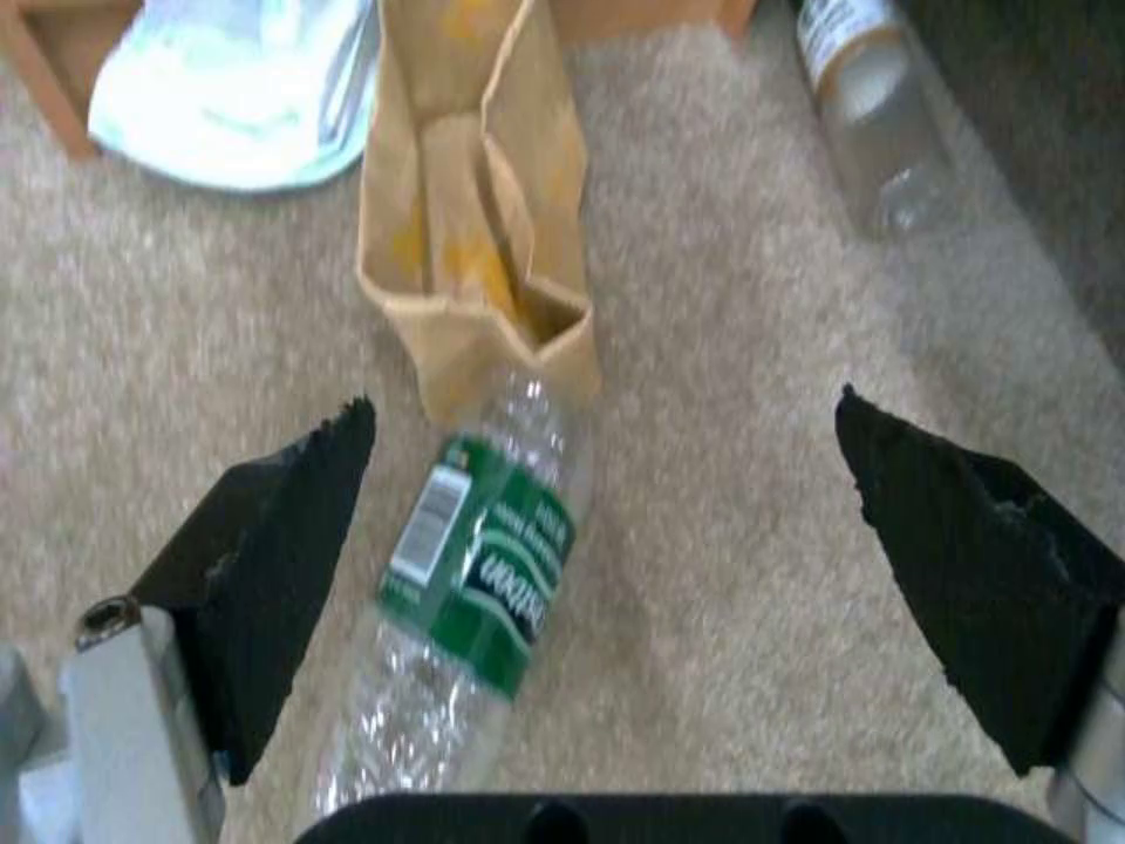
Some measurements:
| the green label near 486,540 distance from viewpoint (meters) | 0.197 |
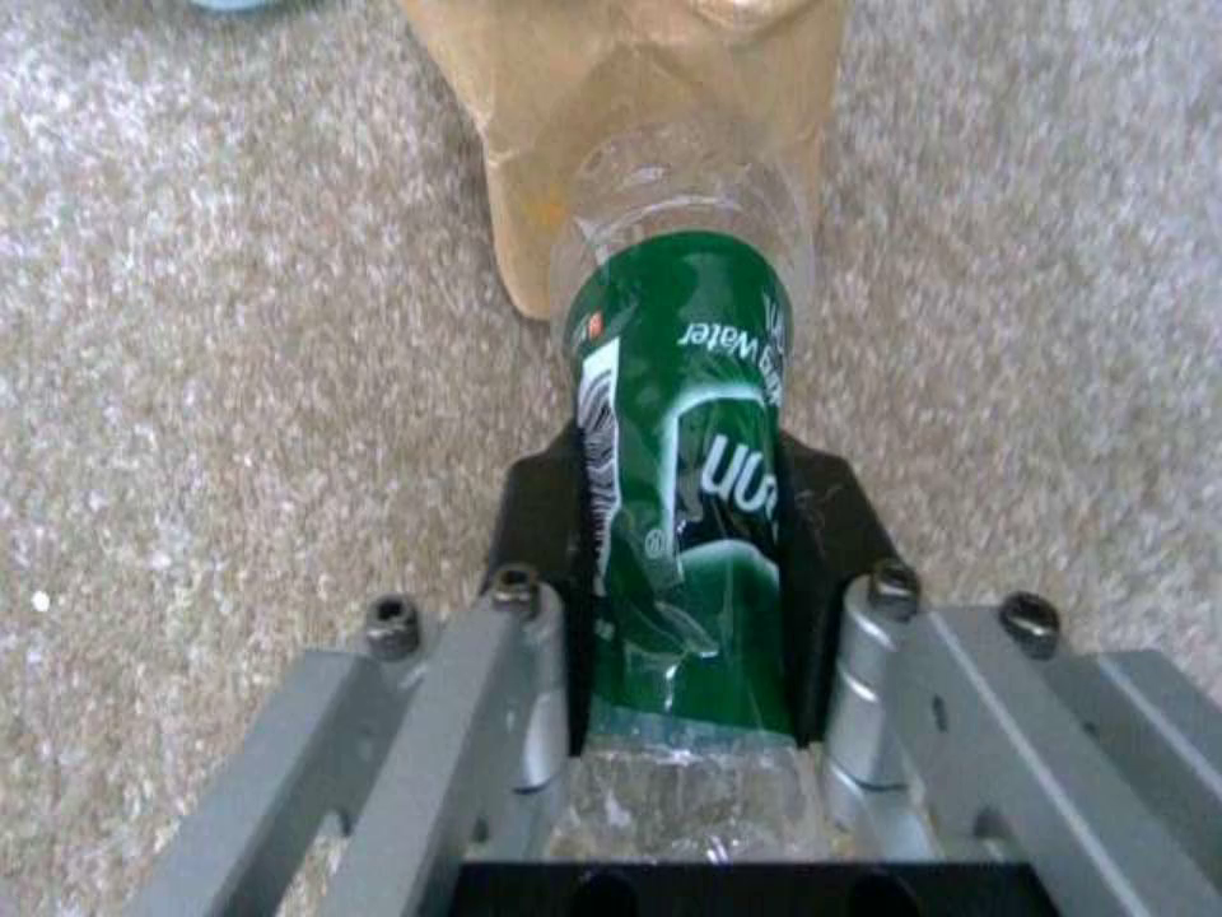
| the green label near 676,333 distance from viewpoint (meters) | 0.110 |
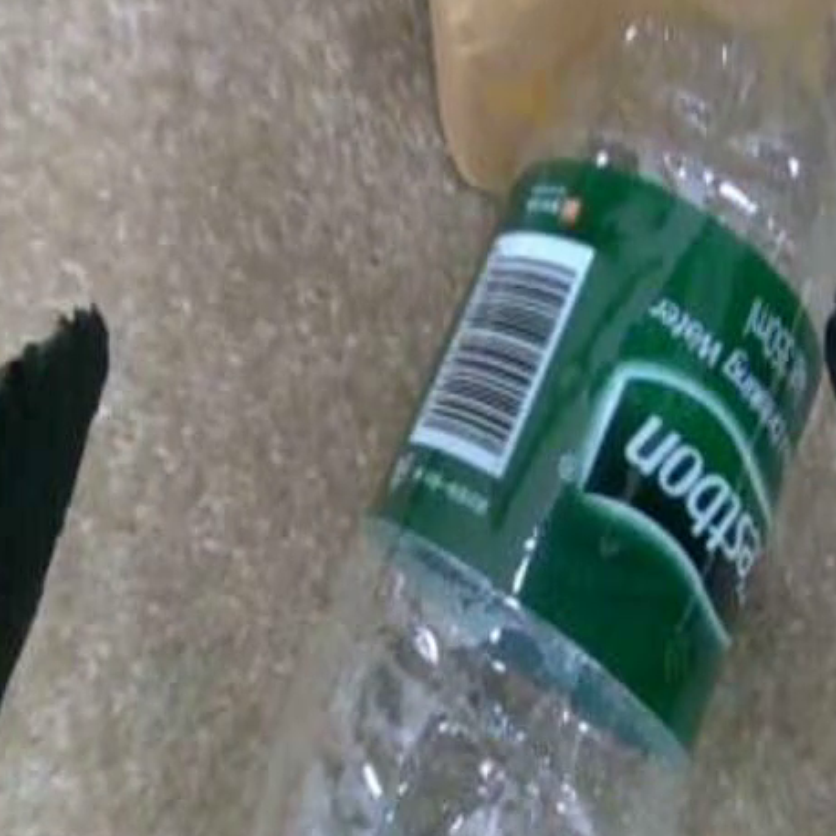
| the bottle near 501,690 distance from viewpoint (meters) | 0.132 |
